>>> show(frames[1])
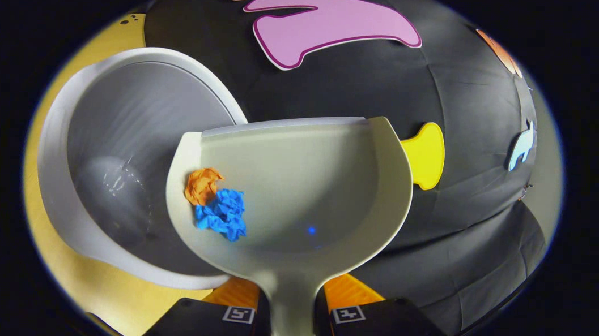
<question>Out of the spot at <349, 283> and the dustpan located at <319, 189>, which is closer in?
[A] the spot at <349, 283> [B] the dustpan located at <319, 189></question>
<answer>A</answer>
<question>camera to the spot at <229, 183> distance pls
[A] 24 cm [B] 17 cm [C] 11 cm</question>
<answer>B</answer>
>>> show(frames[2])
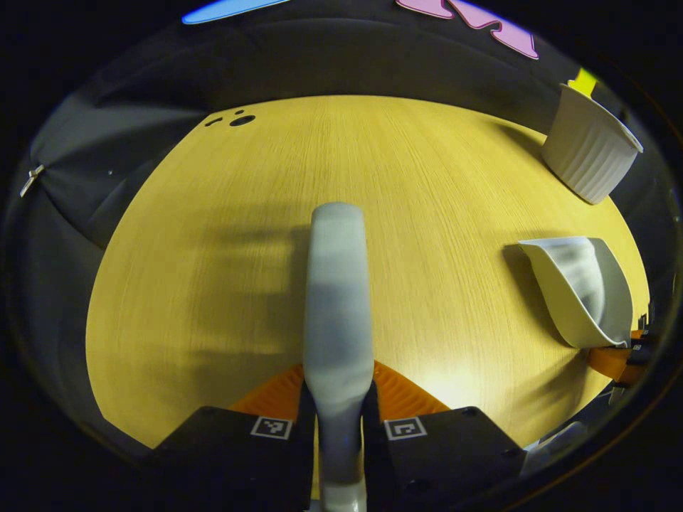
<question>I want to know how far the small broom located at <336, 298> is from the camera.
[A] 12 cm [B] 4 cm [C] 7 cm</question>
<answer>A</answer>
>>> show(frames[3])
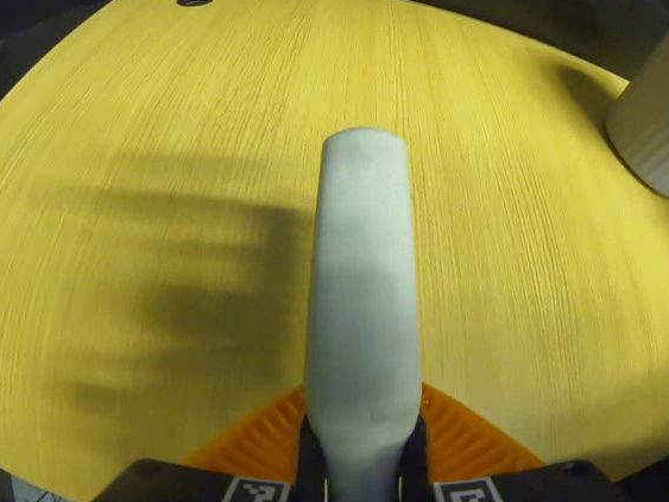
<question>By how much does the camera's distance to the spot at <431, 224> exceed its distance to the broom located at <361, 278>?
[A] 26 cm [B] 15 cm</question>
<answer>B</answer>
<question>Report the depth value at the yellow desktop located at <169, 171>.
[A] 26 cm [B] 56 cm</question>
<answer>A</answer>
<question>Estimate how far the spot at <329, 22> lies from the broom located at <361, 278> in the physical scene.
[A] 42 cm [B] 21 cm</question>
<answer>A</answer>
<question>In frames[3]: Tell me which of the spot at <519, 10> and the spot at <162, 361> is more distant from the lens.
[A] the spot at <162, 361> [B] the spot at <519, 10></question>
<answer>B</answer>
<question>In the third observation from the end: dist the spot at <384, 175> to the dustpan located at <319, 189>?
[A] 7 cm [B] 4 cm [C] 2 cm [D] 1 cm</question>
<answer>A</answer>
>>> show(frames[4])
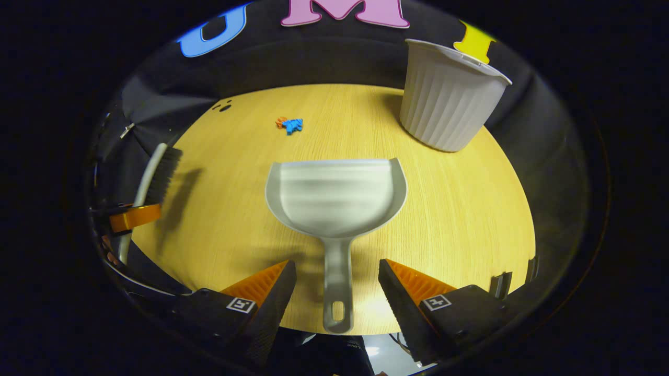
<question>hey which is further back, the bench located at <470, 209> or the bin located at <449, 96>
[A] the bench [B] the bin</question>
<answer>A</answer>
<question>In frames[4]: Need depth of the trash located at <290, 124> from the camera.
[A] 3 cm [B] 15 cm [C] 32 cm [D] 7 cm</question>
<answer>C</answer>
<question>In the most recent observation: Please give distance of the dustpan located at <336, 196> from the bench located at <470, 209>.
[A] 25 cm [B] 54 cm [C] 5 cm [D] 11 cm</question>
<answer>A</answer>
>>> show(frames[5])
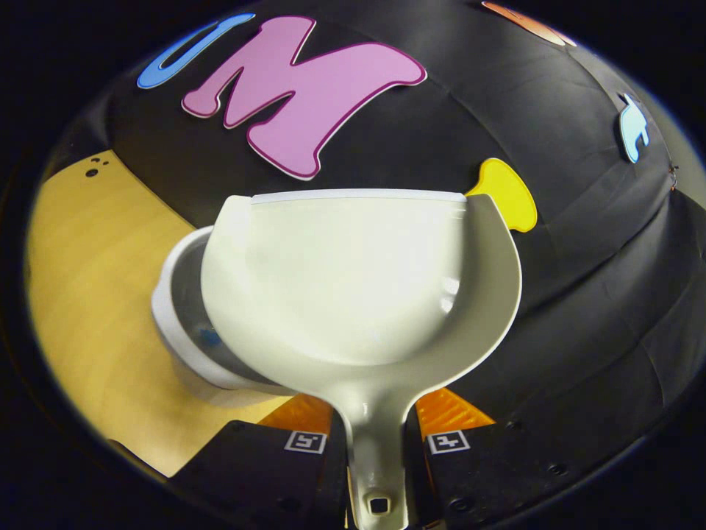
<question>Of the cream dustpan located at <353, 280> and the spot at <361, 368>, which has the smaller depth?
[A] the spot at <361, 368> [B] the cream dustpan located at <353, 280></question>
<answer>A</answer>
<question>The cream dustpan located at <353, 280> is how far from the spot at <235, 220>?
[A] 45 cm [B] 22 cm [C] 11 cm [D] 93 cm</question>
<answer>C</answer>
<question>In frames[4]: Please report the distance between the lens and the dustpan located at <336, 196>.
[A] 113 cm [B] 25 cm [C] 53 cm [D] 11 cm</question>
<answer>B</answer>
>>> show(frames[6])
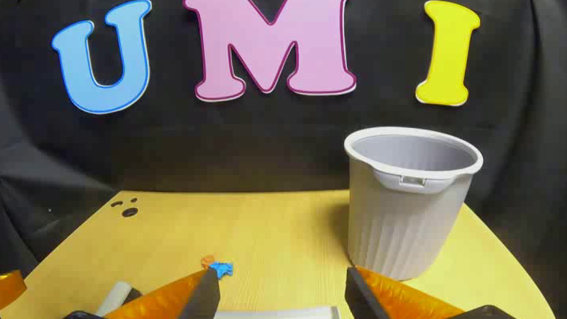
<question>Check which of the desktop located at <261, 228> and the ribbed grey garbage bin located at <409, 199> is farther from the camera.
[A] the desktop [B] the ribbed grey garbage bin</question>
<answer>A</answer>
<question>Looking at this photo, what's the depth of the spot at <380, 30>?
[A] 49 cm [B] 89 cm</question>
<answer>A</answer>
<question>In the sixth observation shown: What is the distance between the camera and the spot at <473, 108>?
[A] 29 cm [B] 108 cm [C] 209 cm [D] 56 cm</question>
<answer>D</answer>
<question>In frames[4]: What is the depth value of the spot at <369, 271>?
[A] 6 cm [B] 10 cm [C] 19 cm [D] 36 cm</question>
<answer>C</answer>
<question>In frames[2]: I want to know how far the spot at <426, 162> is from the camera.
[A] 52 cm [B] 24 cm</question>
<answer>B</answer>
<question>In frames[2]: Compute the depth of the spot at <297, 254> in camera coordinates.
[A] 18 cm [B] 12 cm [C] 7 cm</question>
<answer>A</answer>
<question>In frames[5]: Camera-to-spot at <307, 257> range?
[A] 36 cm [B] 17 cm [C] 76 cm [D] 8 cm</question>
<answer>B</answer>
